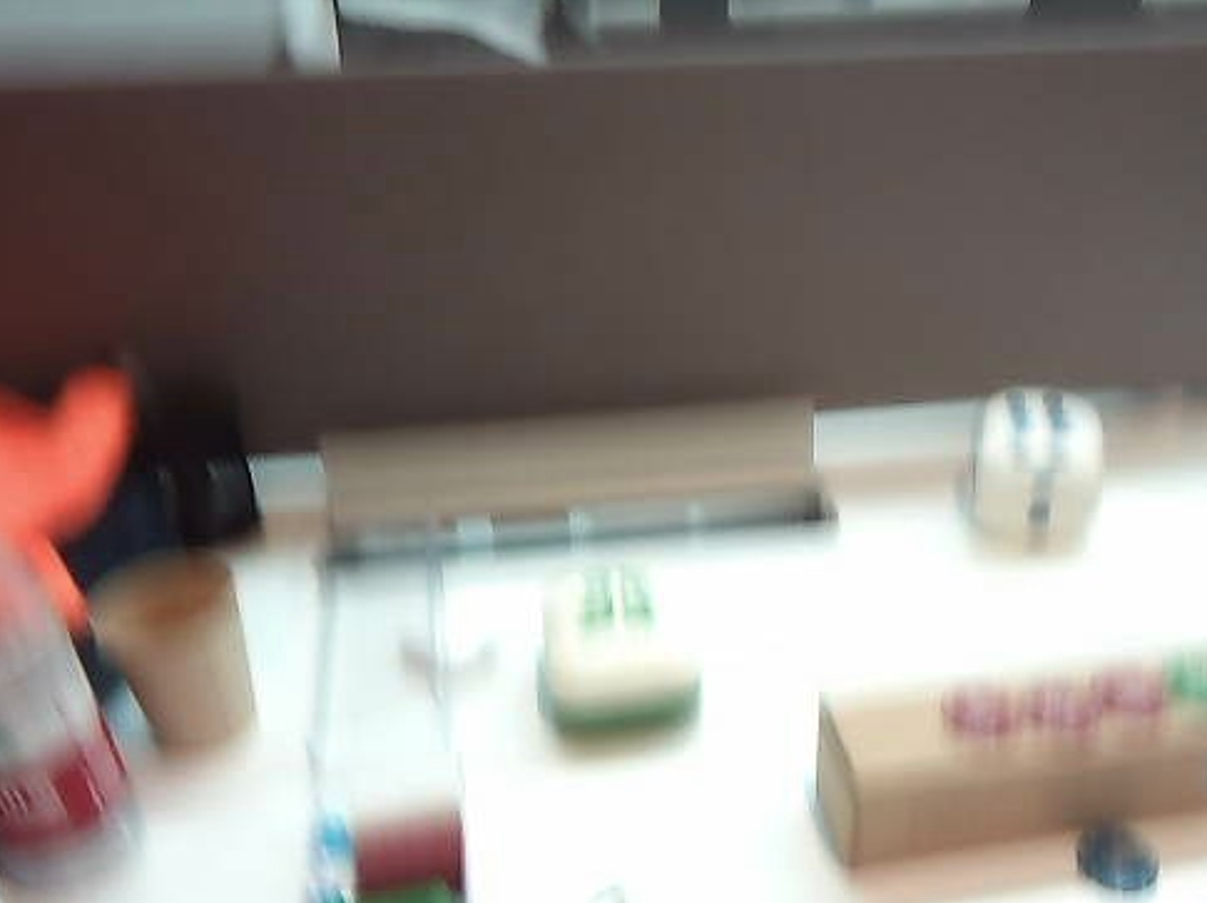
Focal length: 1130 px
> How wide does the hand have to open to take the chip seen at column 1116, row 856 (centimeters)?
3.9 cm.
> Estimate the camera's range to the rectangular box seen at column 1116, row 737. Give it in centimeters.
54.1 cm.
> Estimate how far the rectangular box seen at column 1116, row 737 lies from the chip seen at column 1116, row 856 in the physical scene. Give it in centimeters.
6.4 cm.
